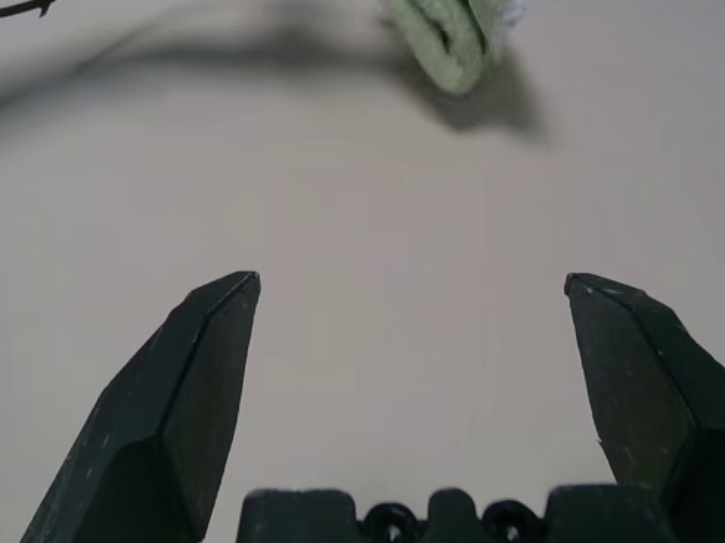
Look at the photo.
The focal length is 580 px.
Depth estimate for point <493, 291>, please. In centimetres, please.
~27.4 cm.
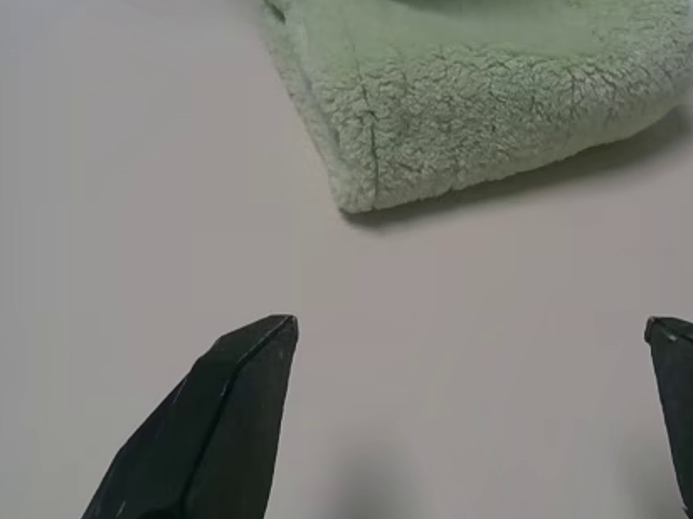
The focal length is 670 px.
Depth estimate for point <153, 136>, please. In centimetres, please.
~23.8 cm.
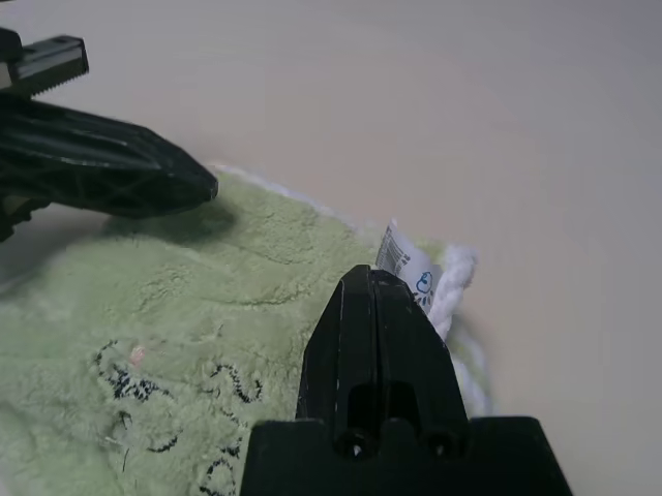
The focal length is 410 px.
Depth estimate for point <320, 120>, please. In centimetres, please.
~30.5 cm.
